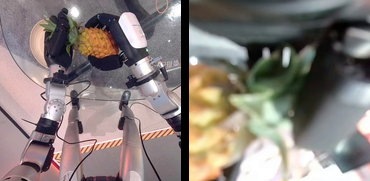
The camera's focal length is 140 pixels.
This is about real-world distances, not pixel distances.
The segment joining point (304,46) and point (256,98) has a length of 0.045 m.
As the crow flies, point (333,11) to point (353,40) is 0.012 m.
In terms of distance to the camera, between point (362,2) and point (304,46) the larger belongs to point (304,46).
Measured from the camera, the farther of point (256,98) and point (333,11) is point (256,98).
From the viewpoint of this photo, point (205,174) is 0.110 m away.
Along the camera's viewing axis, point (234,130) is 0.106 m out.
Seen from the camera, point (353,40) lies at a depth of 0.049 m.
